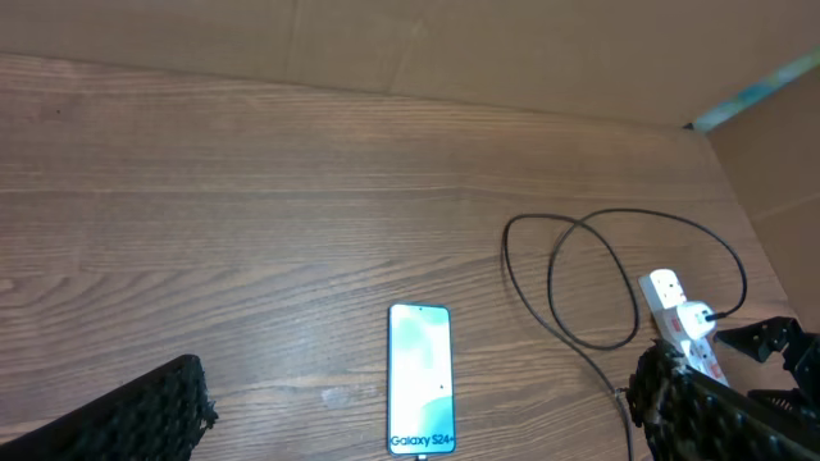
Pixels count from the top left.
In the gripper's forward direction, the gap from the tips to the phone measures 28.6cm.
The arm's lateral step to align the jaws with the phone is 0.9cm to the right.
